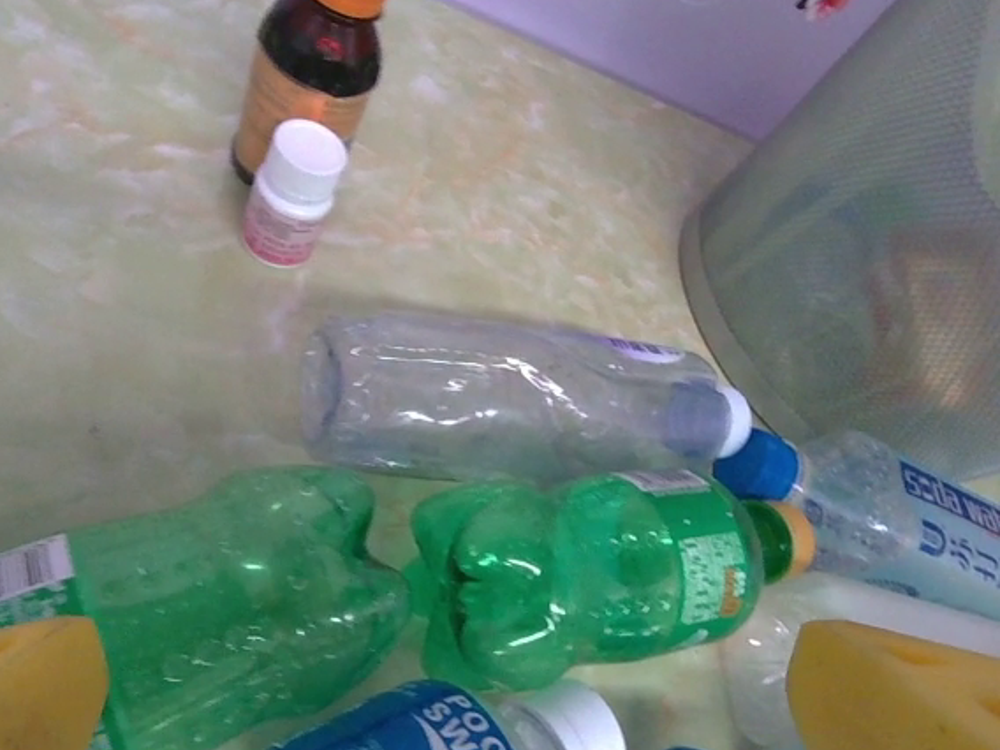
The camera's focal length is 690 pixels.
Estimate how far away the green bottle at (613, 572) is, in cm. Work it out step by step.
Actual size: about 5.6 cm
Opposite edges: (606, 476), (620, 660)
Size in pixels = sqrt((620 - 606)^2 + (660 - 476)^2) = 185 px
Depth = focal length * actual size / size in pixels = 690 * 5.6 / 185 = 20.9 cm
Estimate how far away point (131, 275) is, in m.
0.238
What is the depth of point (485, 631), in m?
0.186
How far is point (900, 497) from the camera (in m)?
0.281
